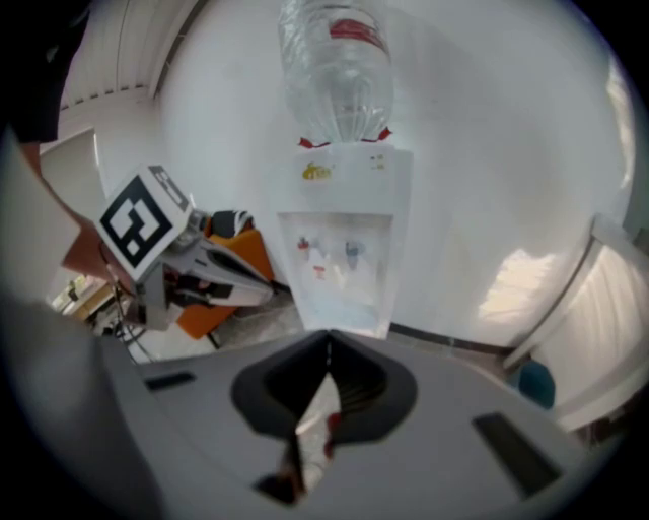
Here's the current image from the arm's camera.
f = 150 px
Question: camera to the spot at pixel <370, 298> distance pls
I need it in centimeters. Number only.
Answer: 37.5

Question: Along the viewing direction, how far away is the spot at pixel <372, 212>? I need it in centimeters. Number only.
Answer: 23.7

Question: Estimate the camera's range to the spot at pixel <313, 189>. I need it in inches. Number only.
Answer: 10.1

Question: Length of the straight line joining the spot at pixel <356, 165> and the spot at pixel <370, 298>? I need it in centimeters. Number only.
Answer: 30.3

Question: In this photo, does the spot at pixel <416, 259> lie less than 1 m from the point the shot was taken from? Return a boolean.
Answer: true

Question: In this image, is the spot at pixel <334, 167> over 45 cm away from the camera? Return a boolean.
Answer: false

